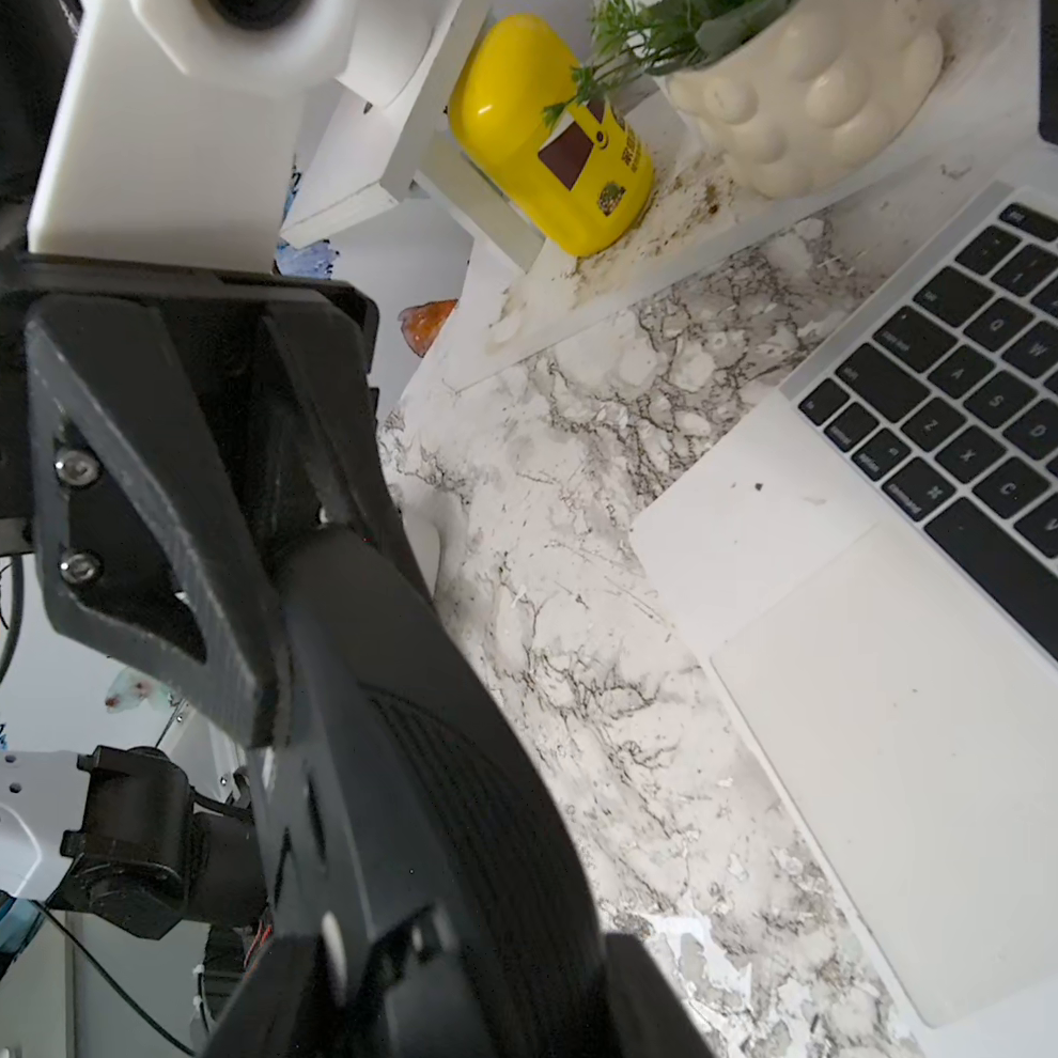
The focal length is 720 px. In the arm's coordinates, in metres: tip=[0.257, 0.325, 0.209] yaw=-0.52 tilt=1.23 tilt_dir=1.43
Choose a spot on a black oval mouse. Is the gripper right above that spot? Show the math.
Black oval mouse: at (435, 782)
Going straight down, the gripper lands at: (933, 1057)
Offset right in the picture ≈ 0.022 m, after correcting for the viewing angle (in raw pixels, the point is left of the landing spot)
Offset up in the picture ≈ 0.015 m
Picture right, in the arm's axes = (cos(yaw), sin(yaw)) = (cos(-0.52), sin(-0.52)) = (0.868, -0.497)
Picture up, in the arm's axes = (-sin(yaw), cos(yaw)) = (0.497, 0.868)
Move = offset right × picture right + offset up × picture up = 0.022 × (0.868, -0.497) + 0.015 × (0.497, 0.868) = (0.027, 0.002) m
Target = tip + move = (0.257, 0.325) + (0.027, 0.002) = (0.284, 0.327) m
Distance to move = √(0.027² + 0.002²) = 0.027 m
Lined up (within 0.02 m)? 0.027 ≥ 0.02, so no
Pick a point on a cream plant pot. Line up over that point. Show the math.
Cream plant pot: at (803, 92)
Going straight down, the gripper lands at: (933, 1057)
Offset right in the picture ≈ 0.081 m, after correcting for the viewing angle (in raw pixels, the point is left of the landing spot)
Offset up in the picture ≈ 0.313 m
Picture right, in the arm's axes = (cos(yaw), sin(yaw)) = (cos(-0.52), sin(-0.52)) = (0.868, -0.497)
Picture up, in the arm's axes = (-sin(yaw), cos(yaw)) = (0.497, 0.868)
Move = offset right × picture right + offset up × picture up = 0.081 × (0.868, -0.497) + 0.313 × (0.497, 0.868) = (0.226, 0.231) m
Target = tip + move = (0.257, 0.325) + (0.226, 0.231) = (0.483, 0.556) m
Distance to move = √(0.226² + 0.231²) = 0.323 m
Already lined up (within 0.02 m)? 0.323 ≥ 0.02, so no
